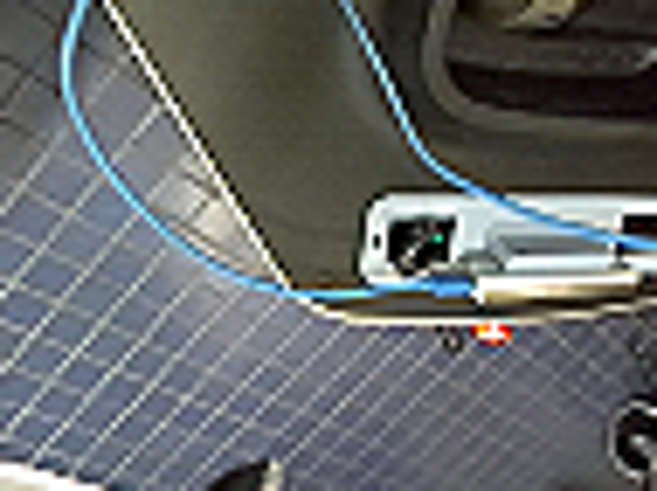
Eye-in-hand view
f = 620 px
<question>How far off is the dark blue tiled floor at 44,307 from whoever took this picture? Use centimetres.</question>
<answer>67.8 centimetres</answer>
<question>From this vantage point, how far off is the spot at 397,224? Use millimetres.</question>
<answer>344 millimetres</answer>
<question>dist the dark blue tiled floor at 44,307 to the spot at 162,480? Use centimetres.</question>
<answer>33.3 centimetres</answer>
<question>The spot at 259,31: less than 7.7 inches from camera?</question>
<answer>no</answer>
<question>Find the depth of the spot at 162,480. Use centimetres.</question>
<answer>87.1 centimetres</answer>
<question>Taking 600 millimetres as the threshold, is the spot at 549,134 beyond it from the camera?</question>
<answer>no</answer>
